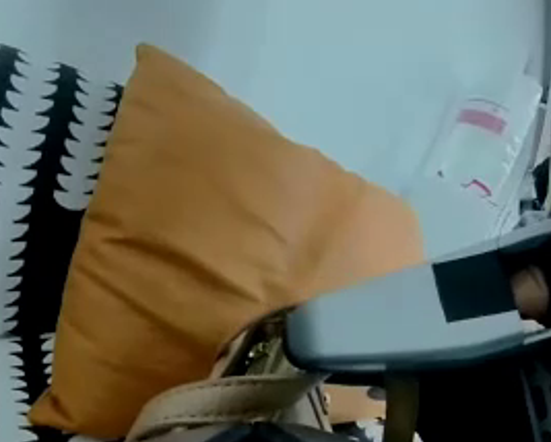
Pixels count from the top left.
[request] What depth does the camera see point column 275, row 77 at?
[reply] approx. 59.9cm
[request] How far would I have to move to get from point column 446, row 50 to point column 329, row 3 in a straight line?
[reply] approx. 69.6cm
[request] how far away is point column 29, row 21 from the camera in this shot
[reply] approx. 29.4cm
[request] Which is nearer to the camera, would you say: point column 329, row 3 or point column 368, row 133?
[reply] point column 329, row 3
